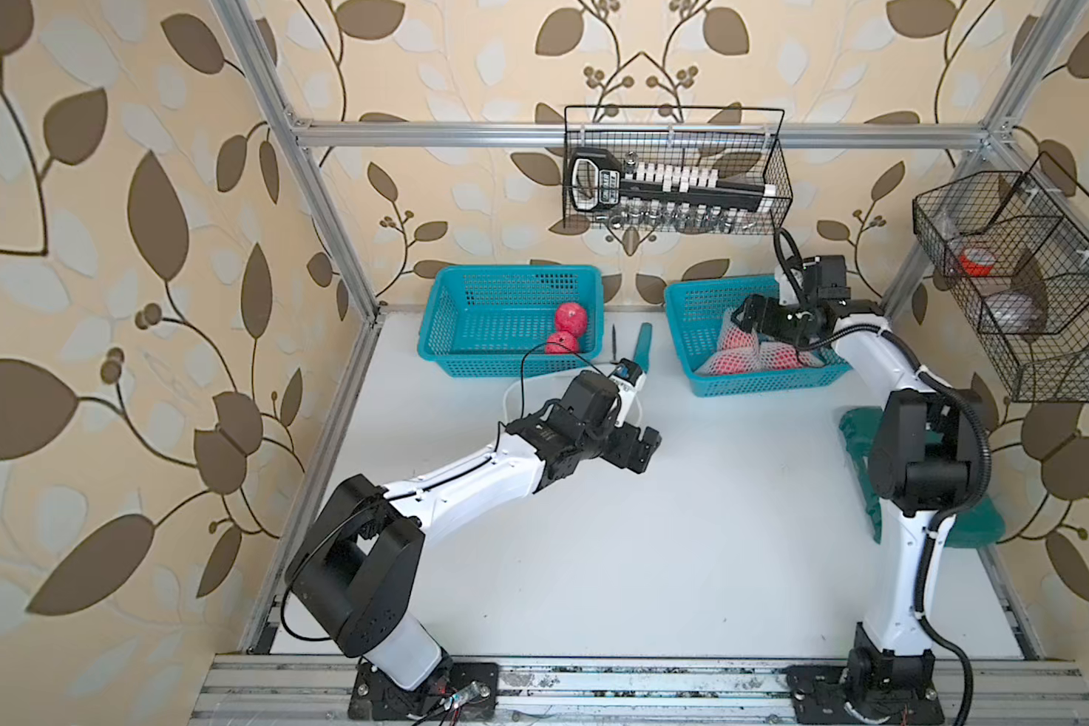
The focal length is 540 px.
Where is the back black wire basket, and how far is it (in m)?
(657, 171), 0.829 m
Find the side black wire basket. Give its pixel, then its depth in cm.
(1063, 309), 75.0 cm
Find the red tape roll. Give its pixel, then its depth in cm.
(977, 262), 82.1 cm
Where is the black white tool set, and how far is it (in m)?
(599, 180), 0.851 m
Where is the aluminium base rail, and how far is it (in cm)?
(1036, 693), 76.4 cm
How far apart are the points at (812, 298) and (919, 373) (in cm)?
23.6
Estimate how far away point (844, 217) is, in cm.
108.4
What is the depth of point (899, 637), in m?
0.64
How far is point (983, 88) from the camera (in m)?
0.89
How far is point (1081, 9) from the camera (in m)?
0.77
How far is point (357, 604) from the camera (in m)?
0.44
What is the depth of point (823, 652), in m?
0.79
